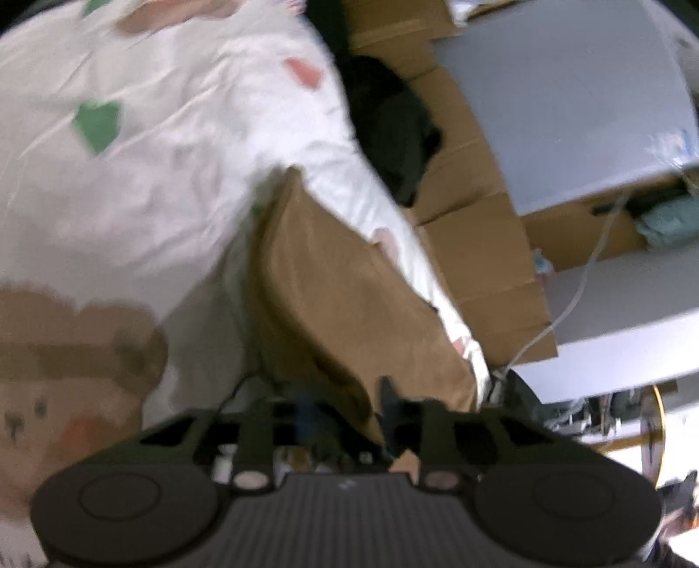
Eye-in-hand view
Point (x=279, y=118) appears at a camera distance of 36.5 centimeters.
The nearer to the camera, of point (x=315, y=111) and point (x=410, y=74), is point (x=315, y=111).
Point (x=279, y=118) and point (x=143, y=370) sit about 34.2 centimeters from each other.
Looking through the camera, point (x=95, y=190) is about 19.2 centimeters away.
The z-distance from the camera to point (x=472, y=77) is 53.7 centimeters.
From the viewpoint of this photo, point (x=343, y=216) is 45.9 centimeters away.
The image puts point (x=143, y=370) at a depth of 21.3 centimeters.
